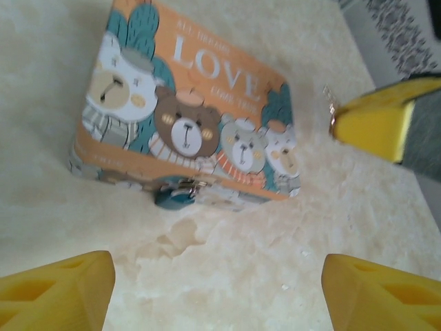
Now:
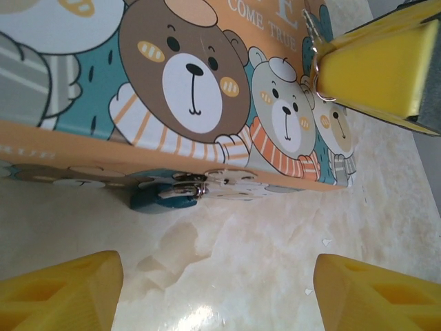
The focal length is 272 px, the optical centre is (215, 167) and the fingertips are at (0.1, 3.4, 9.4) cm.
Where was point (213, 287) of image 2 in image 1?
[205, 264]
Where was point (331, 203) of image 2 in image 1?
[312, 225]
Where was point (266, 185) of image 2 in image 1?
[237, 193]
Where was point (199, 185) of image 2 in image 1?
[192, 187]
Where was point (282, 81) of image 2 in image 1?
[243, 130]
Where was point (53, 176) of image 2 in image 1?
[117, 178]
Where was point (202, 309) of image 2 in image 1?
[197, 276]
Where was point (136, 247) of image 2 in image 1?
[157, 228]
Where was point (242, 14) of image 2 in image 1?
[219, 96]
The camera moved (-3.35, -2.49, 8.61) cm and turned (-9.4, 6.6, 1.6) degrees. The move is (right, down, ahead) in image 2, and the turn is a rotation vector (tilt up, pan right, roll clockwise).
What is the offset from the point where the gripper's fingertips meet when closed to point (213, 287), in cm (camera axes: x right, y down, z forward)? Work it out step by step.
Match in image 1: (205, 264)
Lens distortion: small
With the camera's turn undone = (205, 264) rotated by (9.4, -6.6, -1.6) degrees = (176, 217)
Parallax in y = 217 - 287 = -70 px
Pixels from centre = 217 - 167 = 50 px
Depth = (focal length × move down - pixels from centre × move ahead) / parallax = (272 × (-2.49) - 50 × 8.61) / (-70) = (-677.28 - 430.5) / (-70) = -1107.78 / (-70) = 15.8 cm
Right of the camera = (x - centre x) × depth / focal length = (213 - 215) × 15.8 / 272 = -0.1 cm
Down from the camera = (y - centre y) × depth / focal length = (287 - 167) × 15.8 / 272 = 7.0 cm
Offset = (right, down, depth) - fingertips = (-0.1, 7.0, 15.8) - (0.1, 3.4, 9.4) = (-0.2, 3.6, 6.4) cm
If I closed now, would that point be between the fingertips? no
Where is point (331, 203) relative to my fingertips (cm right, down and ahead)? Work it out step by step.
Match in image 1: (312, 225)
Lens distortion: small
With the camera's turn undone = (312, 225) rotated by (9.4, -6.6, -1.6) degrees = (277, 176)
Parallax in x = 277 - 331 = -54 px
Pixels from centre = 277 - 215 = 62 px
Depth = (focal length × move right - pixels from centre × move ahead) / parallax = (272 × (-3.35) - 62 × 8.61) / (-54) = (-911.2 - 533.82) / (-54) = -1445.02 / (-54) = 26.8 cm
Right of the camera = (x - centre x) × depth / focal length = (331 - 215) × 26.8 / 272 = 11.4 cm
Down from the camera = (y - centre y) × depth / focal length = (203 - 167) × 26.8 / 272 = 3.5 cm
Offset = (right, down, depth) - fingertips = (11.4, 3.5, 26.8) - (0.1, 3.4, 9.4) = (11.3, 0.1, 17.4) cm
If I closed now, would that point be between the fingertips? no
